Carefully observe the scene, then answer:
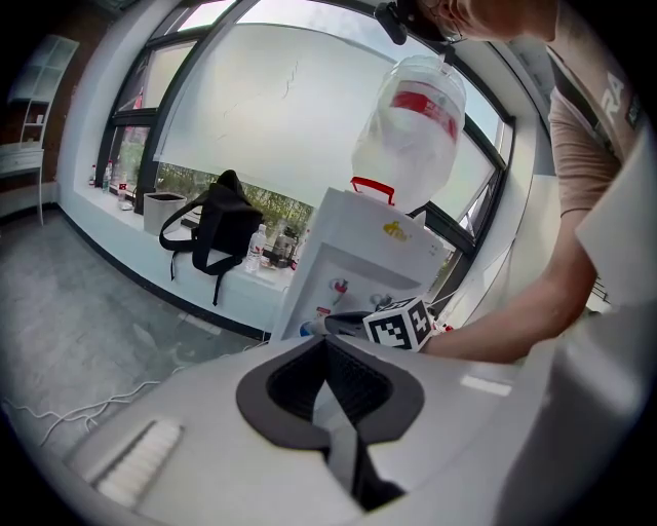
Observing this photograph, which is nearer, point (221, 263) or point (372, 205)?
point (372, 205)

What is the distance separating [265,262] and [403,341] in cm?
79.3

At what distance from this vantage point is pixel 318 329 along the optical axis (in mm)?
350

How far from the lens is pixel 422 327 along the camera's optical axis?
19.5 centimetres

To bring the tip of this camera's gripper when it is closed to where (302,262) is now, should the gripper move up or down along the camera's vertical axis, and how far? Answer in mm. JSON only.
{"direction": "up", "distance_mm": 52}

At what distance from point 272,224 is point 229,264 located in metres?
0.403

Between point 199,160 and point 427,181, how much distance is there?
124.5 centimetres

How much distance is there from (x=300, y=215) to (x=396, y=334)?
0.894 meters

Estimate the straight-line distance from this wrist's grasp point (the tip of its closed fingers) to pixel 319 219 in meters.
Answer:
0.208

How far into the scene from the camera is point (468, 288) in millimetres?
1018

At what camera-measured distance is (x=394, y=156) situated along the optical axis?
266 mm

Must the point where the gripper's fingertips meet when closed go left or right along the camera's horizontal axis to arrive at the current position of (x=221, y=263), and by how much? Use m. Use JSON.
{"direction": "left", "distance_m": 0.503}

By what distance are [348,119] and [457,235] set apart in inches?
44.13

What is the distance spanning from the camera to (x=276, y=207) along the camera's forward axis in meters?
0.918

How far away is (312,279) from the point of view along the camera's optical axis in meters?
0.314

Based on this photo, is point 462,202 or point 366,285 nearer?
point 366,285

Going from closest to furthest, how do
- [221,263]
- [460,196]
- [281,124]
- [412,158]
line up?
[412,158]
[221,263]
[281,124]
[460,196]

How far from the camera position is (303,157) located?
80.8 centimetres

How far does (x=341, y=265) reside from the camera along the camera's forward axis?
303mm

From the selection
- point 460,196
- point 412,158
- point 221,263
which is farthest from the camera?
point 460,196

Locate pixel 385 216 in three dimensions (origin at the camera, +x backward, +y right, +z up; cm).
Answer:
(-26.6, 10.7, 8.3)

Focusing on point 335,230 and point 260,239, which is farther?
point 260,239

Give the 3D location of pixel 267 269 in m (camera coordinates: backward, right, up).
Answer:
(-0.785, -0.310, -0.042)

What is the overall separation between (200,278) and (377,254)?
2.635 feet

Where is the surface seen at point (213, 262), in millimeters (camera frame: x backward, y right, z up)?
(-639, -537, -4)

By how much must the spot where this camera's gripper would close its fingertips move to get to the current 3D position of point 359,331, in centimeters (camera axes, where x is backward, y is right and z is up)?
(-15.6, 5.3, -7.4)

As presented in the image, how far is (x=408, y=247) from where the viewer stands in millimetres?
287
